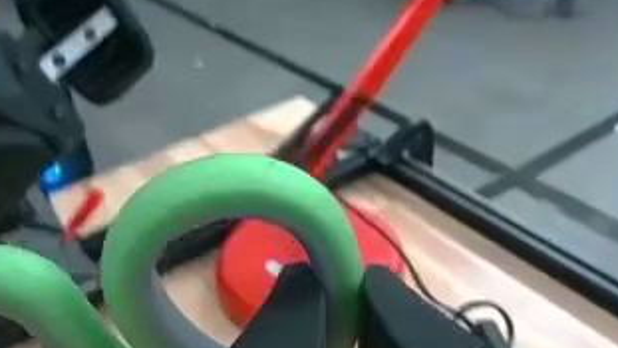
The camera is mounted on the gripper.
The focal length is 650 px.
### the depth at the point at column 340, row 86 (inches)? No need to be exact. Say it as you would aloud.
one hundred six inches

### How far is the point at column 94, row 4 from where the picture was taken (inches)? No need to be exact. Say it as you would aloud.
twelve inches

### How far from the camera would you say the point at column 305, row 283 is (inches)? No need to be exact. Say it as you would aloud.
four inches

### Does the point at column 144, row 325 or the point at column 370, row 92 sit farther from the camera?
the point at column 370, row 92

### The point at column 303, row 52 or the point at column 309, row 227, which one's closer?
the point at column 309, row 227

